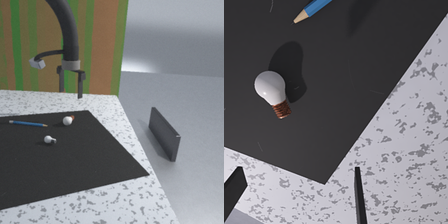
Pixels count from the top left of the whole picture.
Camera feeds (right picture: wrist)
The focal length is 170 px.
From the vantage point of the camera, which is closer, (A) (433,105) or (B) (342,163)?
(A) (433,105)

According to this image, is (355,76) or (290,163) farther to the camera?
(290,163)

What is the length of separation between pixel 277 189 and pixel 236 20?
9.29 inches

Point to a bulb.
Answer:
(273, 92)

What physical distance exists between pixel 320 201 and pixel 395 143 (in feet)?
0.521

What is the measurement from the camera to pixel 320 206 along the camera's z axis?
0.293 meters

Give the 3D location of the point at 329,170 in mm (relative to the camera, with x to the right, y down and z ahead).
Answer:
(-9, 85, 252)

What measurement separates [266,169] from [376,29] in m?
0.235

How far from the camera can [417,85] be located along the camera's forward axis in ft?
0.643

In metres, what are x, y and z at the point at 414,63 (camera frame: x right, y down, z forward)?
(0.086, -0.053, 0.185)

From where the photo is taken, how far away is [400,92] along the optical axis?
0.200m

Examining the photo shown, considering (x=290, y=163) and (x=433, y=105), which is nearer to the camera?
(x=433, y=105)

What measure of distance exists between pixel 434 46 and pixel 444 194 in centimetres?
23.6

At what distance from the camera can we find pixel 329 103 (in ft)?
0.674

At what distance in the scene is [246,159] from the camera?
24.9 cm

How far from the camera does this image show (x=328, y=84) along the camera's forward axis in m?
0.195

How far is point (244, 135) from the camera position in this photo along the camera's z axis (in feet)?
0.750

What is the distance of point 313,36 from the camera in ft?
0.570
